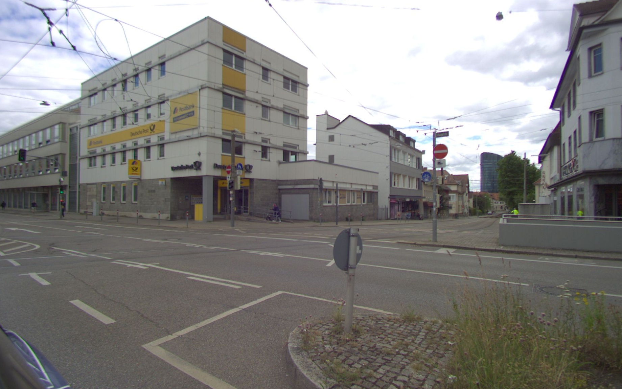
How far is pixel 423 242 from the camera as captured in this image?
13.0m

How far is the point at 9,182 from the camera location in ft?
190

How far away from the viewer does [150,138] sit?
1166 inches

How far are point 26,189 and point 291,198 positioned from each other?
2020 inches

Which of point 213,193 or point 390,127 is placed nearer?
point 213,193

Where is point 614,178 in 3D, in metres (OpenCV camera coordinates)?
(13.75, -0.70, 15.60)

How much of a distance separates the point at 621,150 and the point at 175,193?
91.7ft

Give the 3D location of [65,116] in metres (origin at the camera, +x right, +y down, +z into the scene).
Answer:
(-32.21, -9.97, 43.51)

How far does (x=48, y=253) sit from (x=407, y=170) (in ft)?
164

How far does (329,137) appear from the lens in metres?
52.2

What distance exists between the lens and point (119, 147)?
1307 inches

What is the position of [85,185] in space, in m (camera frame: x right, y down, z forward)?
(-25.93, -1.00, 38.22)

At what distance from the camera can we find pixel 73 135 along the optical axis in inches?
1695

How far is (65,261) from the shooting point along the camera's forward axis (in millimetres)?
8406

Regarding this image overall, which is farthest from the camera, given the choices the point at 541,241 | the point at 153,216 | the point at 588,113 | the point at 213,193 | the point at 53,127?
the point at 53,127

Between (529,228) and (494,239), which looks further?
(494,239)

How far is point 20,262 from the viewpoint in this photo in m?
8.17

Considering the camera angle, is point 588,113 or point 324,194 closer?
point 588,113

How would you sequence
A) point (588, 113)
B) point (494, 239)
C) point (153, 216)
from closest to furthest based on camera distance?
point (494, 239), point (588, 113), point (153, 216)

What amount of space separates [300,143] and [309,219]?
8.45 m

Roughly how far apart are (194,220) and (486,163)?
25466 mm

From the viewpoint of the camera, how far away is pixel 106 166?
114 feet

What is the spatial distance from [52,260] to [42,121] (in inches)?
2079
